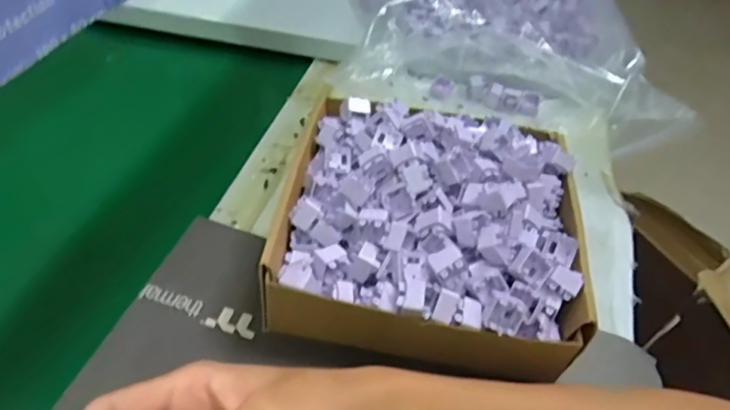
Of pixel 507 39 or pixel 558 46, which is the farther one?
pixel 558 46

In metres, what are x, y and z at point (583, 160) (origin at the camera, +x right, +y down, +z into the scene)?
(0.212, -0.044, 0.558)

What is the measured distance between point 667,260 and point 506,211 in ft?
2.097

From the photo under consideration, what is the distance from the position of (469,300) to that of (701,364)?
0.932 meters

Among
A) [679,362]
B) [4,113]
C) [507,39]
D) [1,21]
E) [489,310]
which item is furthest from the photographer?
[679,362]

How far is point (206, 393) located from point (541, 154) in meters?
0.298

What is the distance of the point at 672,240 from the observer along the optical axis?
861 millimetres

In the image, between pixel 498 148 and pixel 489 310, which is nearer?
pixel 489 310

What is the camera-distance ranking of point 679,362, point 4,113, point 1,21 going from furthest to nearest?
1. point 679,362
2. point 4,113
3. point 1,21

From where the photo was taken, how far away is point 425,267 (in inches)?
13.78

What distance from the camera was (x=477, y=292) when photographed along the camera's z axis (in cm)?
34.7

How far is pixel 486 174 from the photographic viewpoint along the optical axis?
1.332 ft

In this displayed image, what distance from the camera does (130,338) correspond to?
14.47 inches

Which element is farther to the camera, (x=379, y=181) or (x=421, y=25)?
(x=421, y=25)

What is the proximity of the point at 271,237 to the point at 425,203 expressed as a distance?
10.7cm

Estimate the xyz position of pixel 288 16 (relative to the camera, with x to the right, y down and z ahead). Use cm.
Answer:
(-14.5, -35.7, 109.3)

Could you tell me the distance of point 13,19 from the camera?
0.190 meters

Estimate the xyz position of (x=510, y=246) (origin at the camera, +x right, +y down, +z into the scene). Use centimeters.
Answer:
(9.5, 2.7, 37.2)

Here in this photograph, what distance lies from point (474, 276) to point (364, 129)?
5.89 inches

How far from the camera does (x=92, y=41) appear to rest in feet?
2.131

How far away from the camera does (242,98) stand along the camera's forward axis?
2.388 ft

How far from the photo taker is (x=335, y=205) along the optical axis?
0.387 m

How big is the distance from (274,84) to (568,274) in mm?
473
